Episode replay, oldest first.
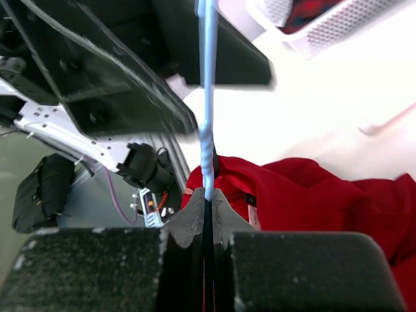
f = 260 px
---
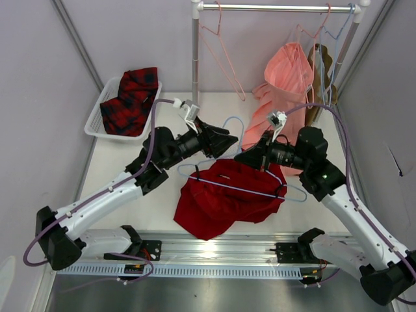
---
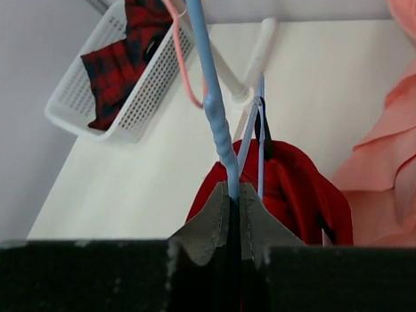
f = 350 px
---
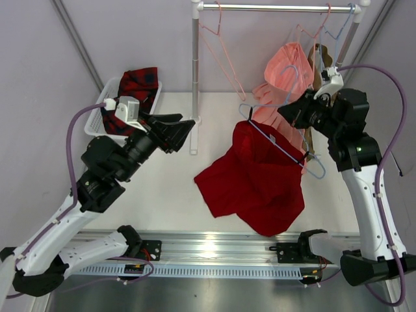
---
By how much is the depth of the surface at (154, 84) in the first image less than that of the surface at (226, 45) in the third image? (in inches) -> 25.8 in.
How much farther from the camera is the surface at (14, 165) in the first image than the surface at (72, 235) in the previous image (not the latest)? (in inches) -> 8.5 in.
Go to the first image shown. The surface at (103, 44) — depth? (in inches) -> Approx. 4.5 in.
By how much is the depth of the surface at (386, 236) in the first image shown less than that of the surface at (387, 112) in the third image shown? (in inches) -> 7.9 in.
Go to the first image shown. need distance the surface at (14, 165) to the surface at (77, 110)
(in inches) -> Approx. 42.7 in.
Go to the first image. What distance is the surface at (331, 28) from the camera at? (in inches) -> Approx. 21.4 in.
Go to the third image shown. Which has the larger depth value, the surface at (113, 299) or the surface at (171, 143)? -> The surface at (171, 143).
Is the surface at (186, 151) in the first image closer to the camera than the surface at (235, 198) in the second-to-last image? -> No.
